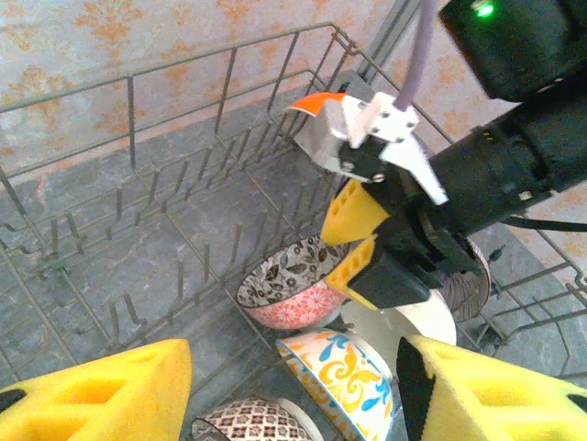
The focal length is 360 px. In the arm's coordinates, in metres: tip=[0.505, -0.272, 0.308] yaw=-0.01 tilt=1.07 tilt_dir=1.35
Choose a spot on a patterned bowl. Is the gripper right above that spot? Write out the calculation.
Patterned bowl: pixel (304, 298)
Spot straight below the gripper: (196, 416)
Offset right in the image ≈ 0.067 m
Offset up in the image ≈ 0.081 m
Image right, in the arm's axes = (cos(yaw), sin(yaw)) = (cos(-0.01), sin(-0.01)) = (1.000, -0.010)
Image up, in the arm's axes = (-sin(yaw), cos(yaw)) = (0.010, 1.000)
Move = offset right × image right + offset up × image up = 0.067 × (1.000, -0.010) + 0.081 × (0.010, 1.000) = (0.068, 0.080) m
Target = tip + move = (0.505, -0.272) + (0.068, 0.080) = (0.573, -0.192) m
Length of the move = √(0.068² + 0.080²) = 0.105 m
Lined up (within 0.02 m)? 0.105 ≥ 0.02, so no
